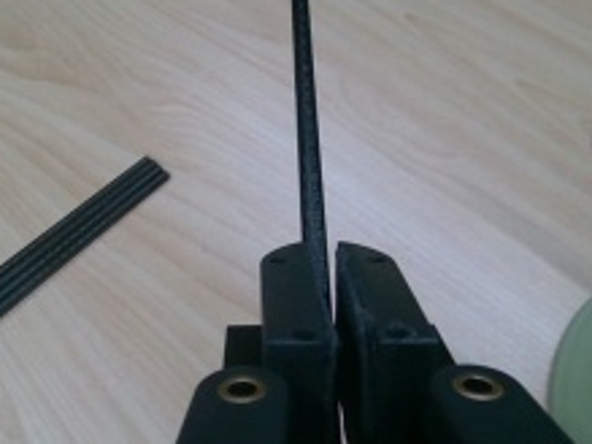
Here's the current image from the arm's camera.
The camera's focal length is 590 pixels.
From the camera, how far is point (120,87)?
33.1 centimeters
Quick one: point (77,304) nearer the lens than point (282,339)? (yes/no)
no
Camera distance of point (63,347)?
25.4 centimeters
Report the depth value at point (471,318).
25.4 centimeters
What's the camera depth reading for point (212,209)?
28.7 centimeters
